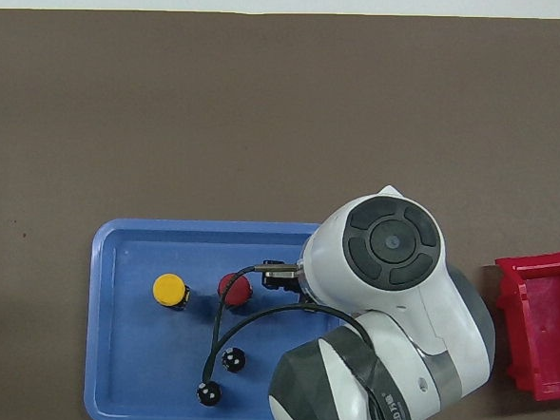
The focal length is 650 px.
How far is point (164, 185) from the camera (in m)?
0.879
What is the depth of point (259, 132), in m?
0.883
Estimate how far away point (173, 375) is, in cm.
84.1
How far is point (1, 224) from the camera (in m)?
0.872
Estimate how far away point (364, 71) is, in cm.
89.2
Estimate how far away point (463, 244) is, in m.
0.869
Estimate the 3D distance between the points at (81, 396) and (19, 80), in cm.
43.8
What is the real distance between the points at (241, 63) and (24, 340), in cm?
47.5
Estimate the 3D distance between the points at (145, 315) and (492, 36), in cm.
60.7
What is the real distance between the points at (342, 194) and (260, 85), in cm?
18.8
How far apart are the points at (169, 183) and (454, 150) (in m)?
0.388
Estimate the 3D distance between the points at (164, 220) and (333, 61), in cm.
32.0
